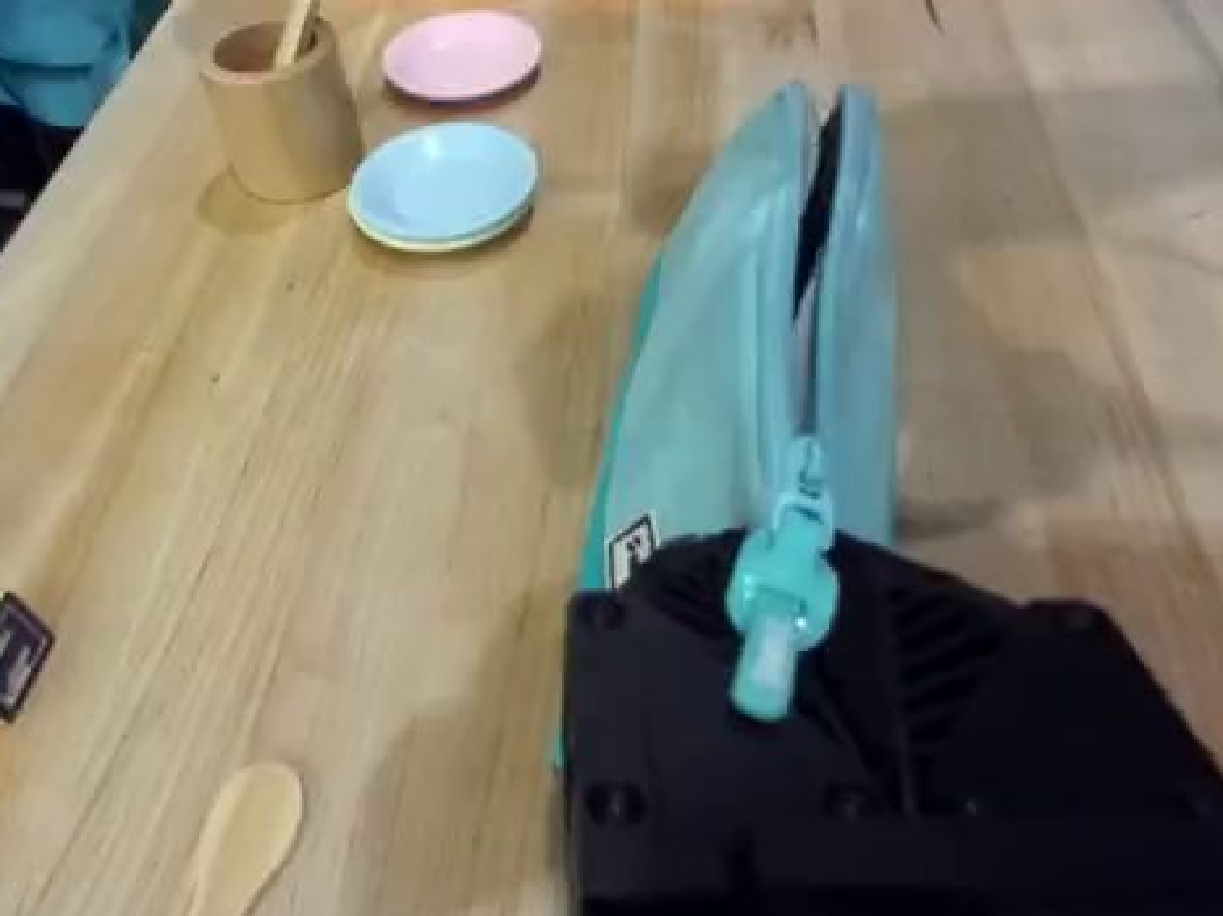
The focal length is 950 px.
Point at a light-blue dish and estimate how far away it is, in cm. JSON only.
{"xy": [447, 179], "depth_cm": 40.9}
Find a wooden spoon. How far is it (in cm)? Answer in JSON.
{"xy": [250, 830], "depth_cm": 25.0}
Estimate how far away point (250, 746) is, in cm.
26.7
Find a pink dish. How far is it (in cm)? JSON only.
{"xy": [460, 56], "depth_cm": 47.8}
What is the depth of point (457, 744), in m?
0.26
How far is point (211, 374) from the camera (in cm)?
36.0
